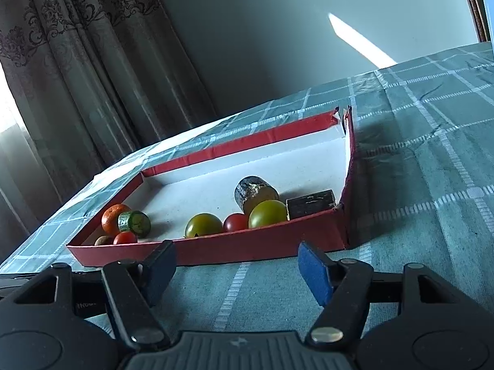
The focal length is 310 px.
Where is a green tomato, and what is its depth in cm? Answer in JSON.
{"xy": [203, 224], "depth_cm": 25.0}
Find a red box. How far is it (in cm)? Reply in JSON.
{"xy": [303, 156], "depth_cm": 34.9}
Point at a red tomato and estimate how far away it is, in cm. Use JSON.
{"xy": [237, 221], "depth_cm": 24.7}
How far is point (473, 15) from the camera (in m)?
0.617
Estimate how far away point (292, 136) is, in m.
0.369
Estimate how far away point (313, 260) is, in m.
0.110
